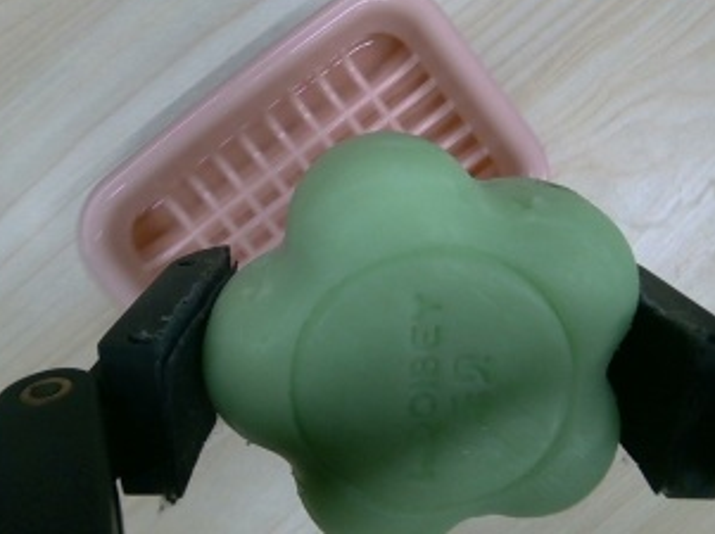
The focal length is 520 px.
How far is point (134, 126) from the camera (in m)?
0.17
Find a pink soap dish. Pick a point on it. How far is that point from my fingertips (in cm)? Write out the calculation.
Where the fingertips would meet: pixel (398, 283), depth ~ 11.4 cm
Pink soap dish: pixel (374, 67), depth ~ 16.6 cm
Ahead = object depth - fingertip depth = 16.6 - 11.4 = 5.2 cm
Right of the fingertips ~ -0.3 cm
Down from the fingertips ~ -6.6 cm
Straight-line distance = sqrt(ahead**2 + right**2 + down**2) = sqrt(5.2**2 + (-0.3)**2 + (-6.6)**2) = 8.4 cm
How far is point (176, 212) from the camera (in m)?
0.16
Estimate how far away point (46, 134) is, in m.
0.17
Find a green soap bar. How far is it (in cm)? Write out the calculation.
Pixel: (414, 335)
Opposite edges: (214, 313), (607, 366)
Apparent size = sqrt((607 - 214)**2 + (366 - 313)**2) = 397 px
Physical size ~ 5.6 cm
Distance = focal length * physical size / apparent size = 520 * 5.6 / 397 = 7.3 cm
